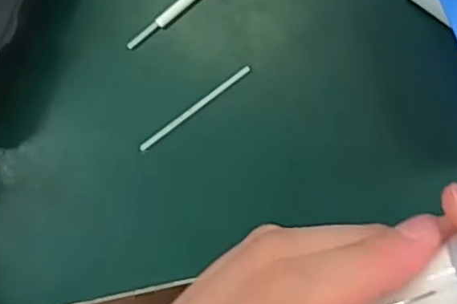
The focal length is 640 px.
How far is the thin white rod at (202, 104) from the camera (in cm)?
29.0
